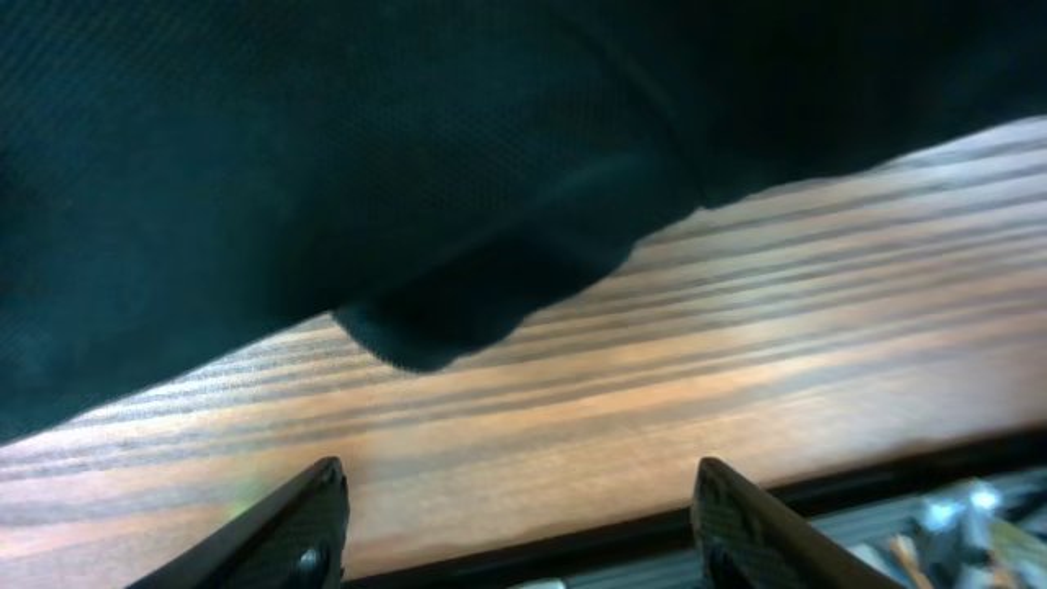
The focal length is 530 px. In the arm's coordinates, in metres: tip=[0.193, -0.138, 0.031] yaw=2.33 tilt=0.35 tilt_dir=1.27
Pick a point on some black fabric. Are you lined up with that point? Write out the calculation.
Black fabric: pixel (401, 162)
Spot straight below the gripper: (492, 325)
Offset right in the picture ≈ -0.015 m
Offset up in the picture ≈ 0.043 m
Picture right, in the arm's axes = (cos(yaw), sin(yaw)) = (cos(2.33), sin(2.33)) = (-0.688, 0.725)
Picture up, in the arm's axes = (-sin(yaw), cos(yaw)) = (-0.725, -0.688)
Move = offset right × picture right + offset up × picture up = -0.015 × (-0.688, 0.725) + 0.043 × (-0.725, -0.688) = (-0.021, -0.040) m
Target = tip + move = (0.193, -0.138) + (-0.021, -0.040) = (0.172, -0.178) m
Distance to move = √((-0.021)² + (-0.040)²) = 0.045 m
Lined up (within 0.02 m)? 0.045 ≥ 0.02, so no
